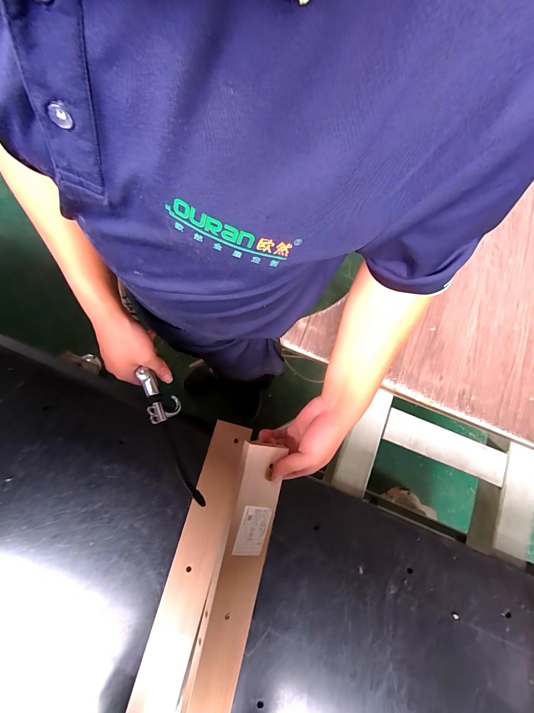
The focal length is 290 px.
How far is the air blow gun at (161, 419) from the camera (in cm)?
41.4
